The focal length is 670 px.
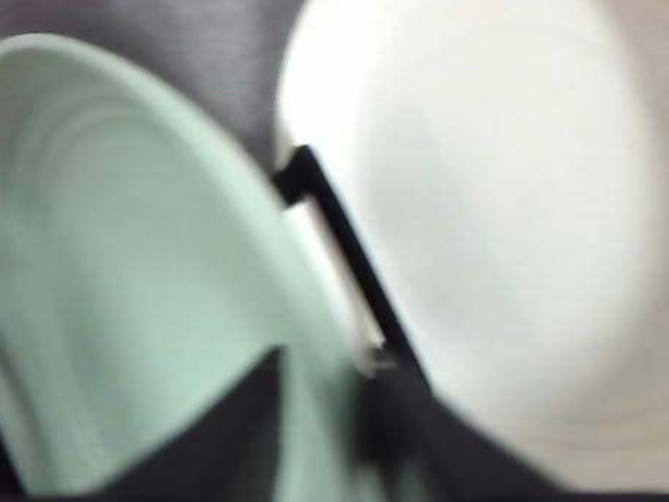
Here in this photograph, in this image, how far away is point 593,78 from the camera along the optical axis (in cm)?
22.2

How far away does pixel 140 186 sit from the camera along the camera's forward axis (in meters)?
0.178

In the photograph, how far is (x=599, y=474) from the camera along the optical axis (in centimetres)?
22.6

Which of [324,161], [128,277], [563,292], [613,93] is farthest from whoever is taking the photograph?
[324,161]

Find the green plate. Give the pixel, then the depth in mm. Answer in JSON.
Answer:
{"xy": [109, 290], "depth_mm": 202}

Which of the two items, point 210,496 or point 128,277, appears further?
point 128,277

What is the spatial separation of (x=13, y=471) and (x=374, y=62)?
19.5cm

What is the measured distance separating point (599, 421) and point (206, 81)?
22.8cm

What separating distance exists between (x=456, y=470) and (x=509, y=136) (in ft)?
0.572

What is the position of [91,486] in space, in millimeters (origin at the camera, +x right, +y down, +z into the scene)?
(-79, 77, 221)

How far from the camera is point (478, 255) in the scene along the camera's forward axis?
0.252m

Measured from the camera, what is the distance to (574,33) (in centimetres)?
21.9

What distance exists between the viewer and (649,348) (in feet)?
0.756

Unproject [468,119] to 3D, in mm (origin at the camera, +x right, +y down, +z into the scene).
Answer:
(49, -48, 243)

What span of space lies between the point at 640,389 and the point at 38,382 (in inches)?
8.04

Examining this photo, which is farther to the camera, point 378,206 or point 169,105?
point 378,206

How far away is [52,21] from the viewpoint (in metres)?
0.313

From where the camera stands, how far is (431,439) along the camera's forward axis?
0.093 metres
